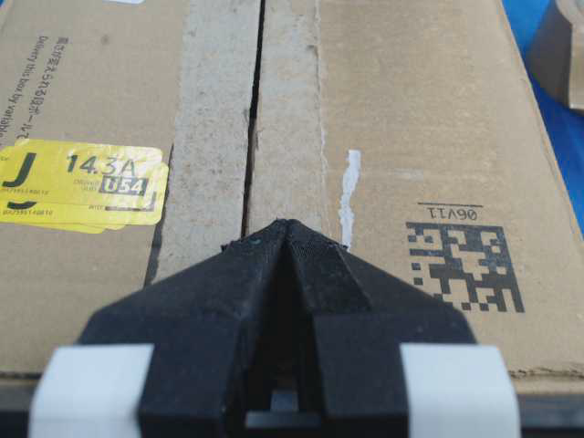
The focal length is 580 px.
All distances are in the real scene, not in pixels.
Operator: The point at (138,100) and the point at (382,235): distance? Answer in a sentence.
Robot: The segment joining the point at (138,100) and the point at (382,235) has a length of 3.3 inches.
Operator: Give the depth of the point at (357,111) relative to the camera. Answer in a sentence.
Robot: The camera sees the point at (357,111) at a depth of 7.0 inches.
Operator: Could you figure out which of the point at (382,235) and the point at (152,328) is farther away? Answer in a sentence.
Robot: Between the point at (382,235) and the point at (152,328), the greater distance from the camera belongs to the point at (382,235).
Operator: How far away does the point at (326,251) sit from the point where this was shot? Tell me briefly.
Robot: The depth of the point at (326,251) is 4.7 inches.
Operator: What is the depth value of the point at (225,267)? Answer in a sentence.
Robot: The photo places the point at (225,267) at a depth of 4.1 inches.
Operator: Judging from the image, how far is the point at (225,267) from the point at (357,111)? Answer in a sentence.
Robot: Measured in 3D, the distance from the point at (225,267) to the point at (357,111) is 3.6 inches.
